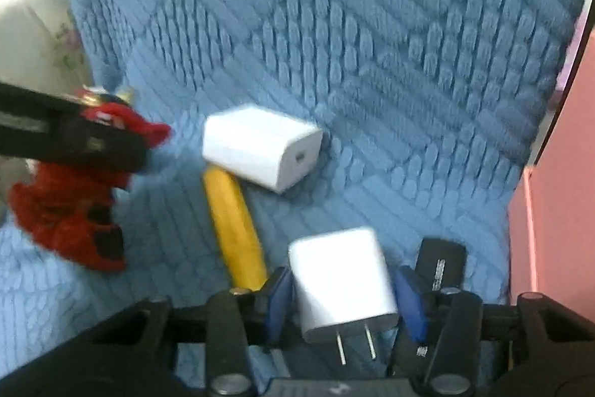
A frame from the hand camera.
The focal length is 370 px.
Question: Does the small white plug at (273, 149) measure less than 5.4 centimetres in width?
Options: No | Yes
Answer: No

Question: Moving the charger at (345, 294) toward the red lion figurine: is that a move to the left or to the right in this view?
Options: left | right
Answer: left

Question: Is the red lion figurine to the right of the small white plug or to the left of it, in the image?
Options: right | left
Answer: left

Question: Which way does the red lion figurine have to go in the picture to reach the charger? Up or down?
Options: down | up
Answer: down

